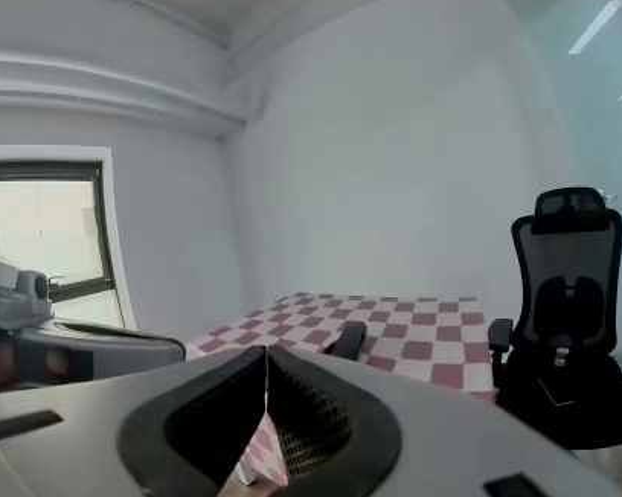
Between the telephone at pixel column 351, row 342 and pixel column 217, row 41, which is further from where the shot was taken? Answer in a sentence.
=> Between the telephone at pixel column 351, row 342 and pixel column 217, row 41, the one that lies farther from the camera is pixel column 217, row 41.
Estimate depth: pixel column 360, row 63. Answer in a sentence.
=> The photo places pixel column 360, row 63 at a depth of 1.24 m.
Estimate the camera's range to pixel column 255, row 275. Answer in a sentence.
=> From the look of it, pixel column 255, row 275 is 1.96 m from the camera.
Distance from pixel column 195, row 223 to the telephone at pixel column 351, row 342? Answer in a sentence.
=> The real-world distance between the telephone at pixel column 351, row 342 and pixel column 195, row 223 is approximately 1.53 m.
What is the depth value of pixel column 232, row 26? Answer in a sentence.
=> The distance between the lens and pixel column 232, row 26 is 1.70 m.
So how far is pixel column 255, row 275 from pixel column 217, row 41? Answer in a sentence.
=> A string stretched from pixel column 255, row 275 to pixel column 217, row 41 would measure 2.43 m.
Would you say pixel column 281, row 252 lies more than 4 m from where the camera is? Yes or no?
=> no
